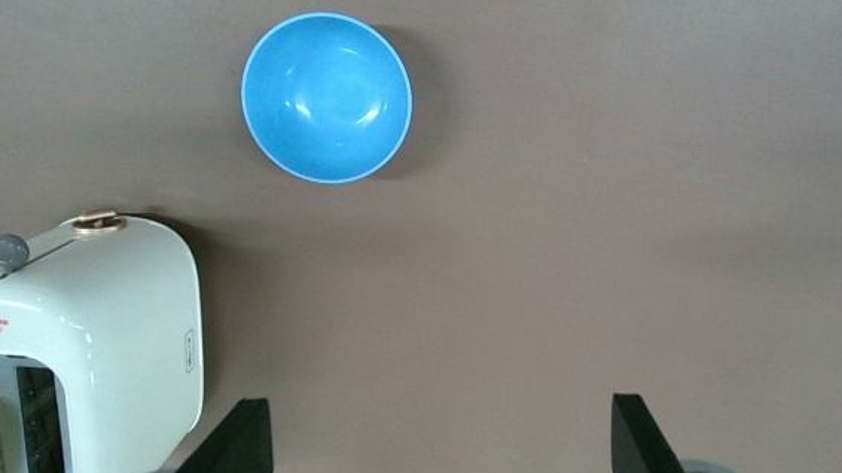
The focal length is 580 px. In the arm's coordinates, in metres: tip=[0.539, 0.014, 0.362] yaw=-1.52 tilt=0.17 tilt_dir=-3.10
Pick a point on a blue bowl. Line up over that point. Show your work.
Blue bowl: pixel (328, 97)
Where the gripper would land: (469, 152)
Error right in the picture ≈ -0.120 m
Error up in the picture ≈ 0.053 m
Picture right, in the arm's axes = (cos(yaw), sin(yaw)) = (cos(-1.52), sin(-1.52)) = (0.051, -0.999)
Picture up, in the arm's axes = (-sin(yaw), cos(yaw)) = (0.999, 0.051)
Move = error right × picture right + error up × picture up = -0.120 × (0.051, -0.999) + 0.053 × (0.999, 0.051) = (0.047, 0.123) m
Goal = tip + move = (0.539, 0.014) + (0.047, 0.123) = (0.586, 0.137) m
Length of the move = √(0.047² + 0.123²) = 0.132 m
Lined up to begin with (within 0.02 m)? 0.132 ≥ 0.02, so no
